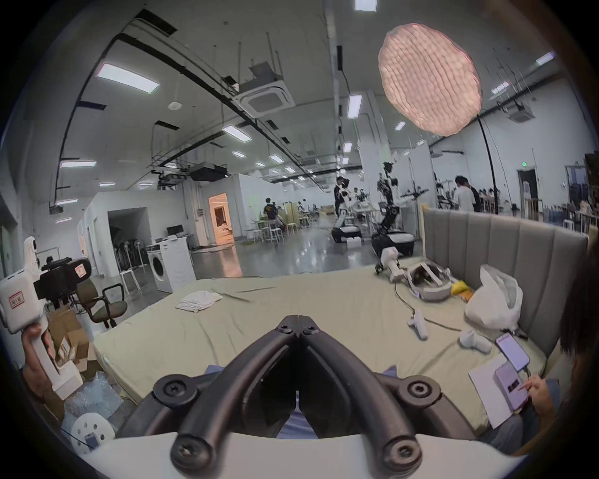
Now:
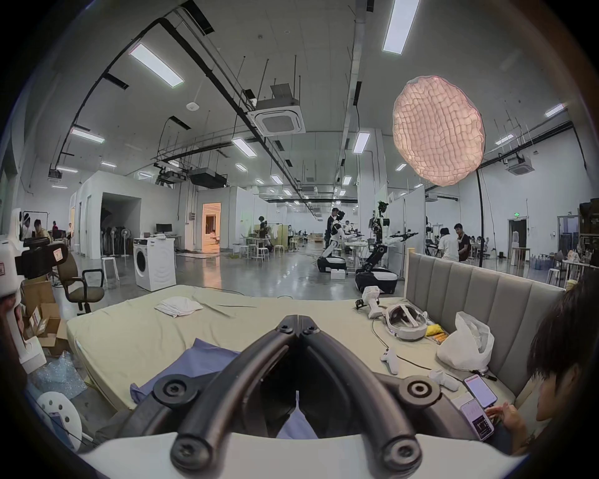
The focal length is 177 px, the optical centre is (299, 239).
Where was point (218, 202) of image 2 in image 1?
[223, 193]
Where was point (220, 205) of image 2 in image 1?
[225, 195]
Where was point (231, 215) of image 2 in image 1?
[239, 202]
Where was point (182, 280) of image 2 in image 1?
[202, 275]
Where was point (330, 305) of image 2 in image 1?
[350, 274]
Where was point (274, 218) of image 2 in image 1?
[281, 197]
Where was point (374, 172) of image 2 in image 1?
[374, 134]
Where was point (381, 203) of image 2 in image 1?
[386, 164]
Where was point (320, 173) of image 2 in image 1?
[319, 144]
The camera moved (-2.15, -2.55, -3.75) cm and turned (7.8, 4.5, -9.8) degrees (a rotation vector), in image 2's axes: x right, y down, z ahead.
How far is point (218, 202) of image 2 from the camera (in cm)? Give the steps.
Match in image 1: (223, 193)
Lens distortion: too large to triangulate
Depth by eye ~ 753.1 cm
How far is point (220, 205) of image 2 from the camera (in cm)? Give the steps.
Match in image 1: (225, 195)
Lens distortion: too large to triangulate
Depth by eye ~ 758.0 cm
